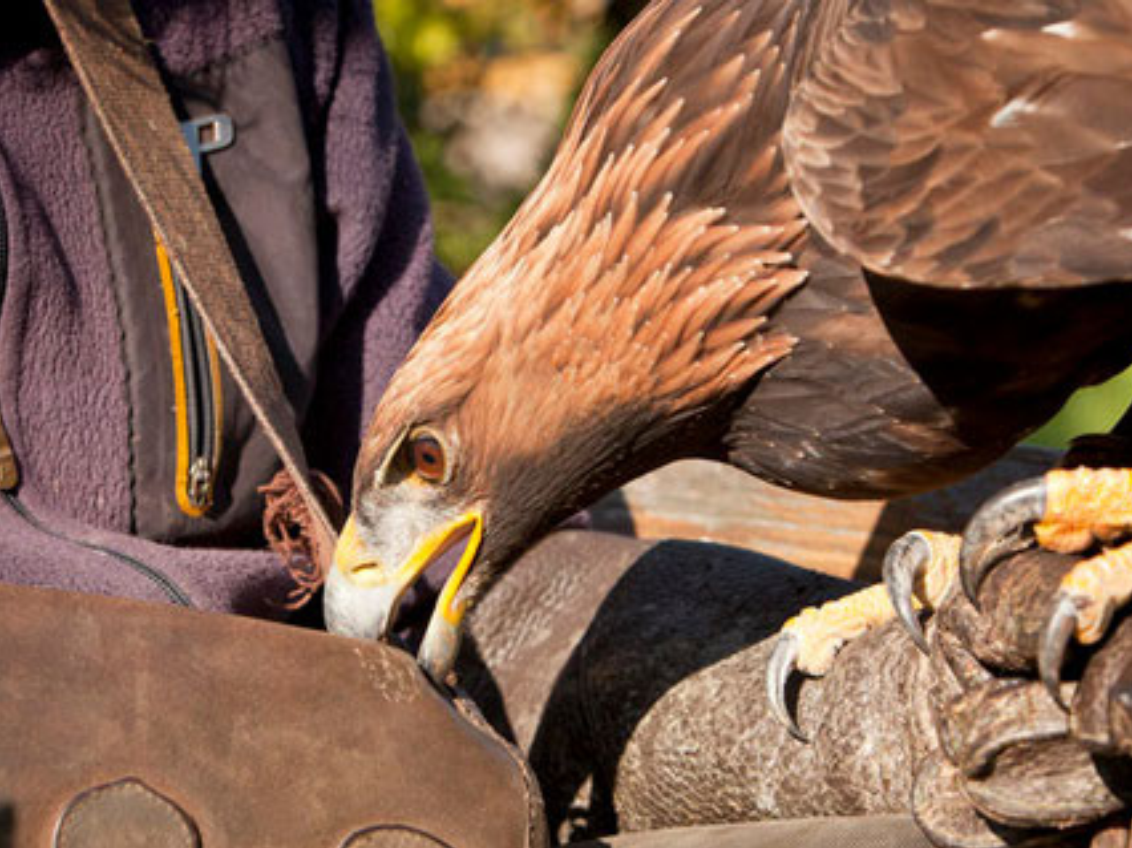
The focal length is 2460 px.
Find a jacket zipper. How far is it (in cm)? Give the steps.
Pixel: (192, 354)
Edges: (192, 514), (197, 120)
Apparent span = sqrt((197 - 192)^2 + (514 - 120)^2) = 394 px
True span ≈ 15.6 cm
Distance from the camera = focal length * true span / apparent span = 2460 * 15.6 / 394 = 97.4 cm
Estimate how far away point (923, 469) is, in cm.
91.3
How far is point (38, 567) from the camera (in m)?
0.916
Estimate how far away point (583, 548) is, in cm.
111.6
